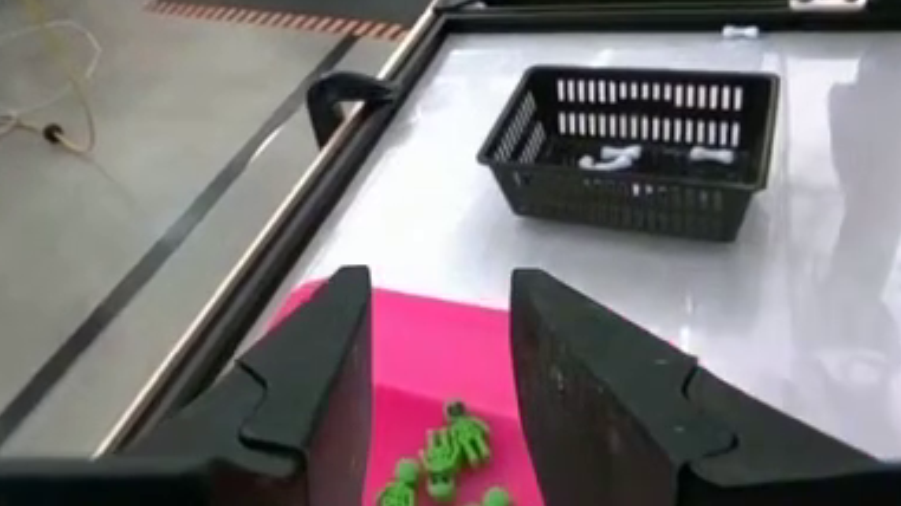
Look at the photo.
find the forward offset of the black slotted bin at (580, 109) from the fingertips along the tool axis
Options: 67 cm | 40 cm
40 cm

For alignment with the black slotted bin, would you move the gripper left or right?
Options: left | right
right

